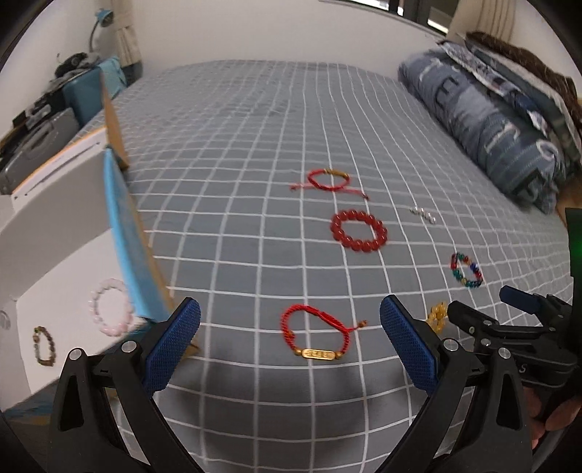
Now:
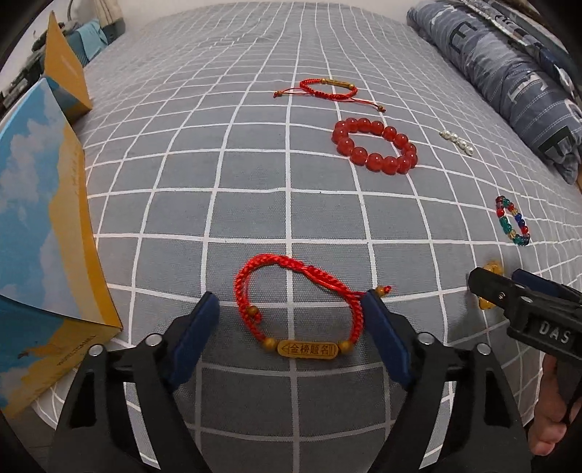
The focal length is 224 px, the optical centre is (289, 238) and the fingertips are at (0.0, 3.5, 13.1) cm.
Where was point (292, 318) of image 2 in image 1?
[310, 338]
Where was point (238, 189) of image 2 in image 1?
[274, 265]
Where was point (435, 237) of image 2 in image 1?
[394, 291]
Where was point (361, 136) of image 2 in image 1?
[349, 223]
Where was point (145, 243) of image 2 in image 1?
[216, 296]
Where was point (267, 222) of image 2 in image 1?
[293, 286]
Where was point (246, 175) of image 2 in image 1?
[278, 256]
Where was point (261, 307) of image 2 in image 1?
[294, 333]
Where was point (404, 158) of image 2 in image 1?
[377, 240]
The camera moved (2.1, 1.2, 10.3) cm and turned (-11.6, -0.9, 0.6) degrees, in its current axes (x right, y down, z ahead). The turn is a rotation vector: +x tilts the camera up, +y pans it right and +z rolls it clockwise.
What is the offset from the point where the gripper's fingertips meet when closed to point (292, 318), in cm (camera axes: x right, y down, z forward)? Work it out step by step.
Same point in image 1: (310, 338)
Lens distortion: too large to triangulate
Estimated depth ≈ 10.9 cm
Right of the camera = (x − centre x) × depth / focal length = (292 − 289) × 10.9 / 224 = 0.1 cm
Down from the camera = (y − centre y) × depth / focal length = (318 − 238) × 10.9 / 224 = 3.9 cm
From the fingertips = (right, down, depth) − fingertips = (0.1, 3.9, 10.9) − (0.0, 3.5, 13.1) = (0.1, 0.4, -2.2) cm
Is that point where the fingertips would close? yes
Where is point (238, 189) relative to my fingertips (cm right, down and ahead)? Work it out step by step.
Same point in image 1: (274, 265)
Lens distortion: small
Corrected for the turn = (274, 265) rotated by (11.6, 0.9, -0.6) degrees = (278, 220)
Shift in x = 278 − 238 = 40 px
Pixels from centre = 278 − 289 = -11 px
Depth = (focal length × move right − pixels from centre × move ahead) / shift = (224 × 2.1 − (-11) × 10.3) / 40 = (470.4 − (-113.3)) / 40 = 583.7 / 40 = 14.6 cm
Right of the camera = (x − centre x) × depth / focal length = (238 − 289) × 14.6 / 224 = -3.3 cm
Down from the camera = (y − centre y) × depth / focal length = (189 − 238) × 14.6 / 224 = -3.2 cm
From the fingertips = (right, down, depth) − fingertips = (-3.3, -3.2, 14.6) − (0.0, 3.5, 13.1) = (-3.3, -6.7, 1.5) cm
Is that point where the fingertips would close? no
